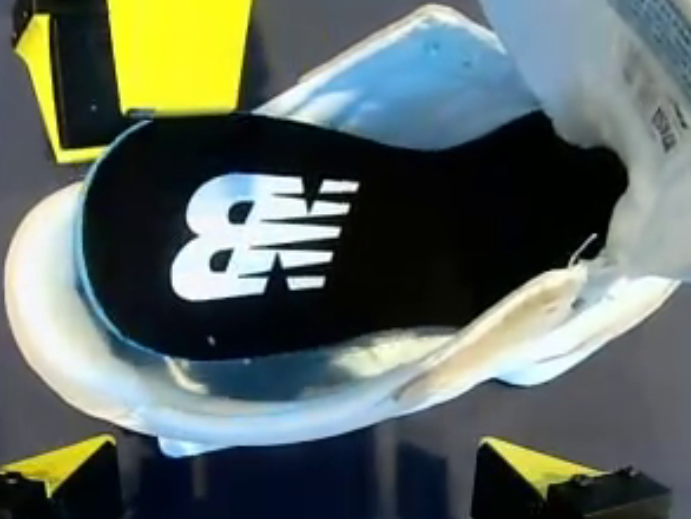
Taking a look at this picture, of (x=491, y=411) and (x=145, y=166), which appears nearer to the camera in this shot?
(x=145, y=166)

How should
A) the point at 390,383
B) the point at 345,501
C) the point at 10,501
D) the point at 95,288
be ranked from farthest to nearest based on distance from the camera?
the point at 345,501 > the point at 390,383 > the point at 95,288 > the point at 10,501

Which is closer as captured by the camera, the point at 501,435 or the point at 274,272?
the point at 274,272

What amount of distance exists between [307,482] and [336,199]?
120mm

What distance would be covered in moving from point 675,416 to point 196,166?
252 mm

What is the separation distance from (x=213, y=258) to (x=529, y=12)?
8.9cm

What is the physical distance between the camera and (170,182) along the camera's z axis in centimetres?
10.1

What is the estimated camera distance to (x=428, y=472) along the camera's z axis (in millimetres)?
192

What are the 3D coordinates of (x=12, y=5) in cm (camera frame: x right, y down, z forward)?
(-20.7, -16.5, 23.4)

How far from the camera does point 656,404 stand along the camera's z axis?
0.209m

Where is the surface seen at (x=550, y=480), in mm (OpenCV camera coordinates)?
(39, 41, 81)

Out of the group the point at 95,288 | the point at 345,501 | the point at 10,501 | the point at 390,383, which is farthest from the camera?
the point at 345,501

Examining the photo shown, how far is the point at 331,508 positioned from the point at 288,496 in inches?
0.71

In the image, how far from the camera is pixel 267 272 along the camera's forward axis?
11.9 cm

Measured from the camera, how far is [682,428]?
20.7cm

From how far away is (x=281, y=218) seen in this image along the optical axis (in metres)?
0.122

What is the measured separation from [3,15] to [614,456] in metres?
0.426

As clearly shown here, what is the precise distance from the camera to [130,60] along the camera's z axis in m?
0.069

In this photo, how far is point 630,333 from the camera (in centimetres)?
21.7

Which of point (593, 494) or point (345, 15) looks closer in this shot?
point (593, 494)

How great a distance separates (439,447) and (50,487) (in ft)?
0.528

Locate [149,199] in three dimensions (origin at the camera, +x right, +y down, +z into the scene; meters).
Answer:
(-0.041, -0.013, 0.098)

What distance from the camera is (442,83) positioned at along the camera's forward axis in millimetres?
129
